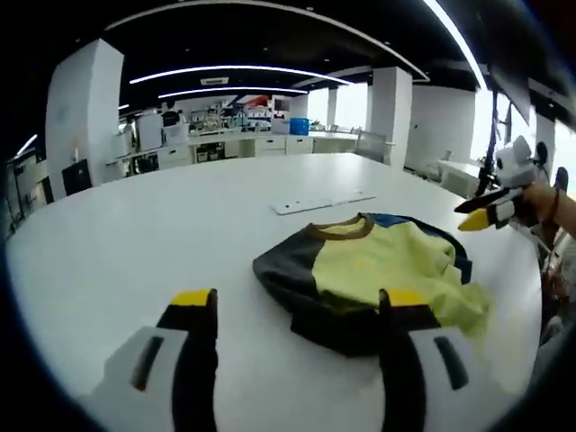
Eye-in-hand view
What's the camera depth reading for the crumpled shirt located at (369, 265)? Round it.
0.25 metres.
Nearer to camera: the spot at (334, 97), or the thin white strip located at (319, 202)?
The thin white strip located at (319, 202) is nearer.
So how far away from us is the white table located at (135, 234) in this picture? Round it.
Approximately 0.28 metres.
